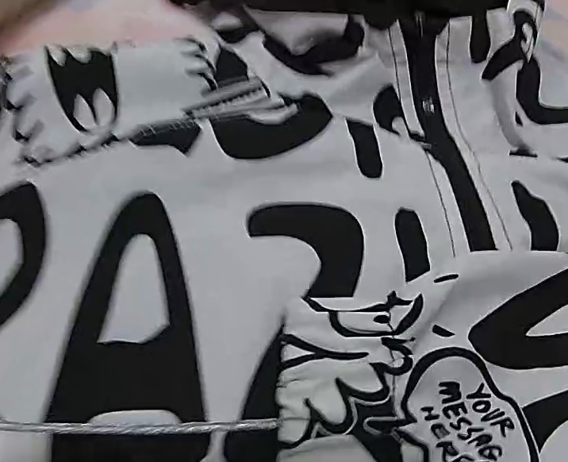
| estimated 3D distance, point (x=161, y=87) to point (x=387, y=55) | 110 millimetres |
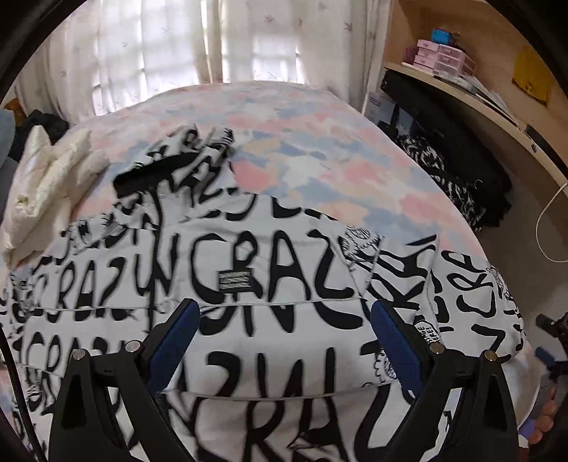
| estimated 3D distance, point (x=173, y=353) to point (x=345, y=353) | 181 millimetres |
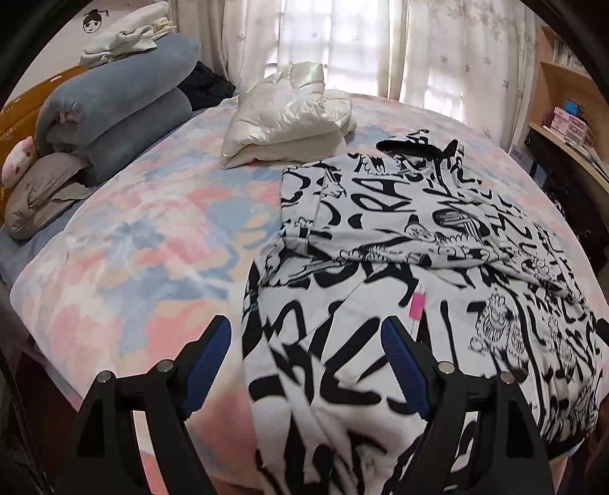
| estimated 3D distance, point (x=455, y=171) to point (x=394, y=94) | 1049 millimetres |
